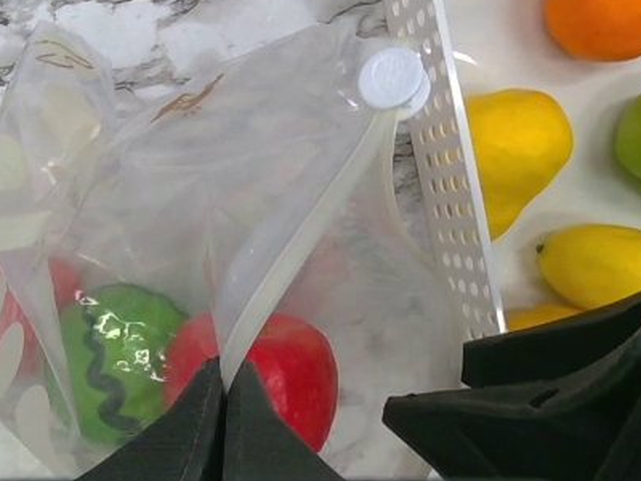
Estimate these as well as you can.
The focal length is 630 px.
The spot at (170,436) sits 9 cm from the camera.
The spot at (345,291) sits 40 cm from the camera.
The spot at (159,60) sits 37 cm from the camera.
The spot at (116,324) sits 28 cm from the camera.
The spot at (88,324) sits 28 cm from the camera.
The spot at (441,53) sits 33 cm from the camera.
